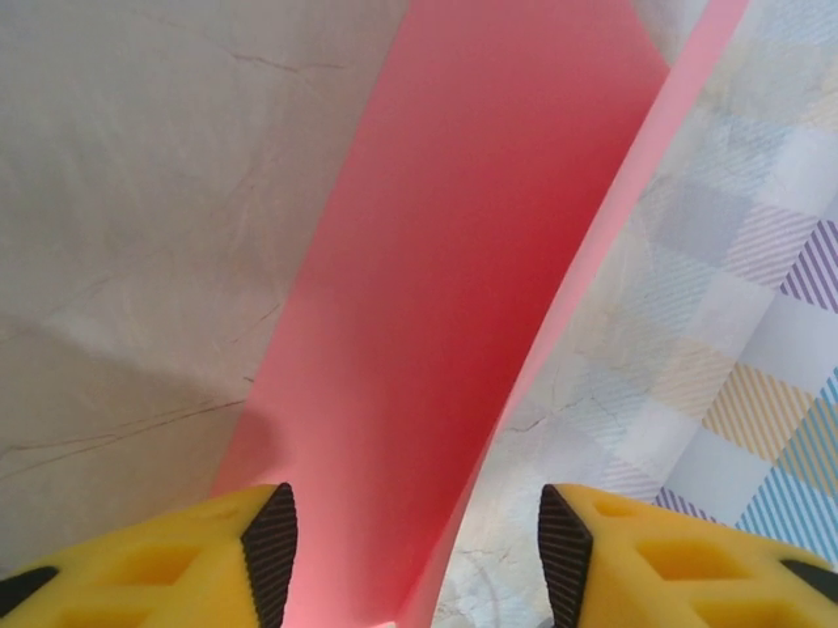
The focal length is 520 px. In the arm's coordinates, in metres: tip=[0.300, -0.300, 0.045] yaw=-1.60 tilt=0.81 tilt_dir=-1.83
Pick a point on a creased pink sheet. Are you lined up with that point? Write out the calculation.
Creased pink sheet: pixel (507, 107)
Where the gripper would land if lowered straight down: (327, 434)
Error right in the image ≈ 0.049 m
Error up in the image ≈ 0.056 m
Image right, in the arm's axes = (cos(yaw), sin(yaw)) = (cos(-1.60), sin(-1.60)) = (-0.029, -1.000)
Image up, in the arm's axes = (-sin(yaw), cos(yaw)) = (1.000, -0.029)
Move = error right × image right + error up × image up = 0.049 × (-0.029, -1.000) + 0.056 × (1.000, -0.029) = (0.055, -0.051) m
Target = tip + move = (0.300, -0.300) + (0.055, -0.051) = (0.355, -0.351) m
Distance to move = √(0.055² + (-0.051)²) = 0.075 m
Lined up (within 0.02 m)? 0.075 ≥ 0.02, so no
